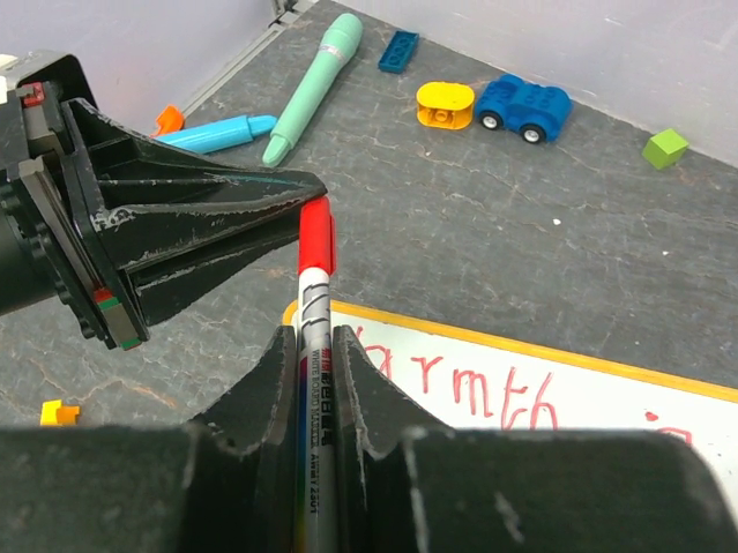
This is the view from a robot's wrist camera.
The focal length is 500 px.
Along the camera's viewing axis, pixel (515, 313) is 47.8 cm out.
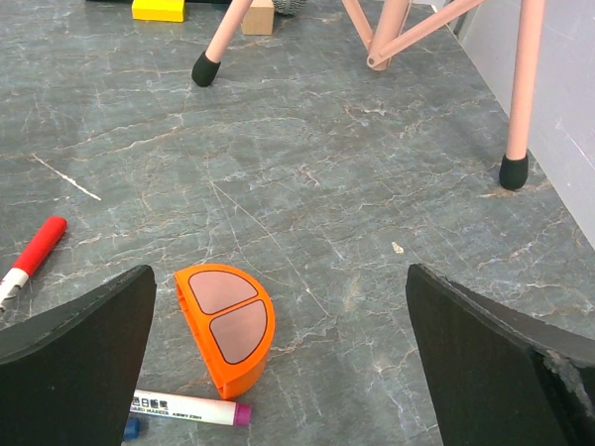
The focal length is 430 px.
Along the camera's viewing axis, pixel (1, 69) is 35.0 cm out.
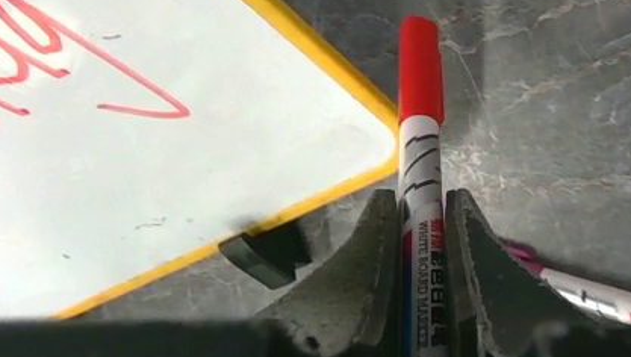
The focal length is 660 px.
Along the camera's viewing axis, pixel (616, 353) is 3.6 cm out.
